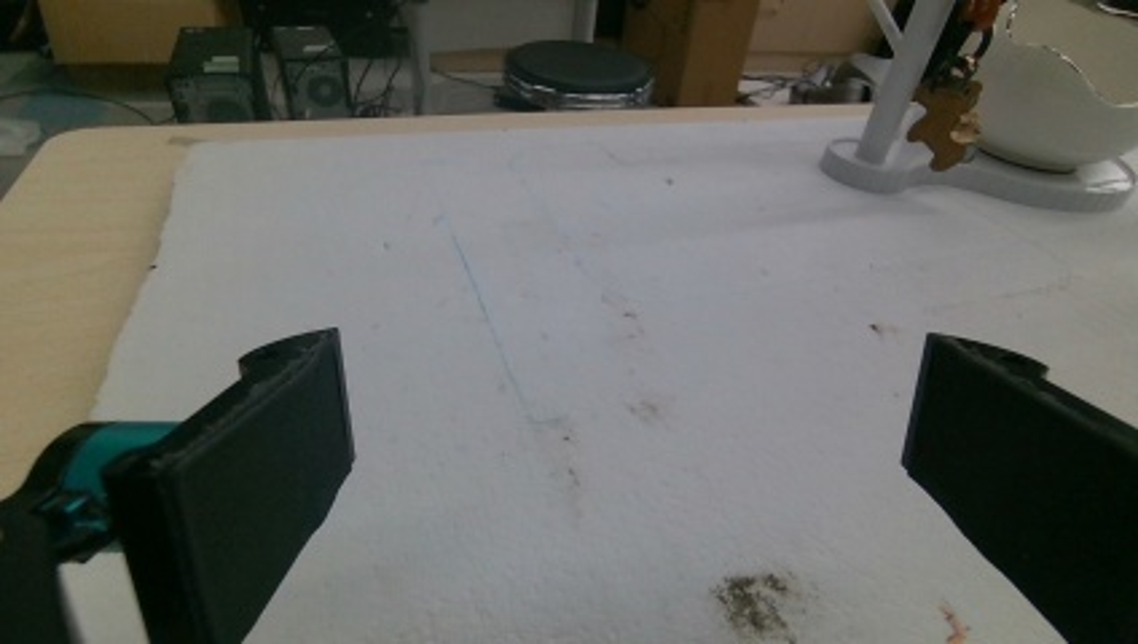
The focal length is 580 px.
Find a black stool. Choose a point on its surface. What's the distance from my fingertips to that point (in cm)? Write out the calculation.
Where the fingertips would meet: pixel (622, 353), depth ≈ 11.2 cm
Black stool: pixel (567, 73), depth ≈ 113.3 cm
Forward = object depth - fingertip depth = 113.3 - 11.2 = 102.1 cm
Right of the fingertips ≈ -0.9 cm
Down from the fingertips ≈ -48.5 cm
Distance = √(forward² + right² + down²) = √(102.1² + (-0.9)² + (-48.5)²) = 113.0 cm
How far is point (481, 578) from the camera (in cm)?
15.7
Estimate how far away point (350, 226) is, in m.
0.287
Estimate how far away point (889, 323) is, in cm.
26.9
